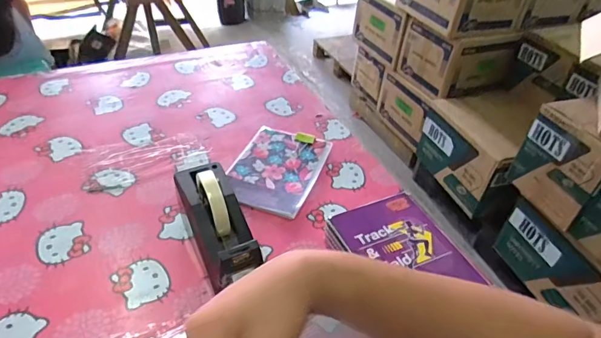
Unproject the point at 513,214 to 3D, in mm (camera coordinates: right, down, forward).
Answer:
(750, 159, 1481)

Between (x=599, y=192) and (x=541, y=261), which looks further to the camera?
(x=541, y=261)

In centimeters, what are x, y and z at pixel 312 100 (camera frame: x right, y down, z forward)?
(2.8, -16.4, 101.1)

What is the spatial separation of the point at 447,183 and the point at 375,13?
3.076ft

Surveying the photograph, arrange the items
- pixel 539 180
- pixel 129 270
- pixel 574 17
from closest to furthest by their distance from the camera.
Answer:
pixel 129 270 < pixel 539 180 < pixel 574 17

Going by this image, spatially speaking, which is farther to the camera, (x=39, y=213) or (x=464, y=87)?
(x=464, y=87)

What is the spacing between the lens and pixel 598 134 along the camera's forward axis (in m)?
1.154

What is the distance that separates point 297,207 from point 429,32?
1386mm

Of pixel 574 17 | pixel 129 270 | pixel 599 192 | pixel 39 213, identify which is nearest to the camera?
pixel 129 270

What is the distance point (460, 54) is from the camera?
1.760 meters

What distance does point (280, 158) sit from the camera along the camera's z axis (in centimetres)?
83.1

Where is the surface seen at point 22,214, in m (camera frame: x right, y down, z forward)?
(-0.459, 0.075, 0.695)

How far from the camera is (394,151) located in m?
2.221

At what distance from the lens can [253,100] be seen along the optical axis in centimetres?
101.4

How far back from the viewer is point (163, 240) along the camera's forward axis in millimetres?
668

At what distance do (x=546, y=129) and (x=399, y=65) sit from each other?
0.926 m

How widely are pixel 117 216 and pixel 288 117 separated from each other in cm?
42.7

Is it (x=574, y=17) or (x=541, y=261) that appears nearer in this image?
(x=541, y=261)

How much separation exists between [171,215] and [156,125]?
0.913ft

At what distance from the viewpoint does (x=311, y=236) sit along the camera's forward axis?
692 mm

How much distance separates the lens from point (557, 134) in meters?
1.216

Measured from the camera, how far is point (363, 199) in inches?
30.20

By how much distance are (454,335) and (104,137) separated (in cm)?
78.6
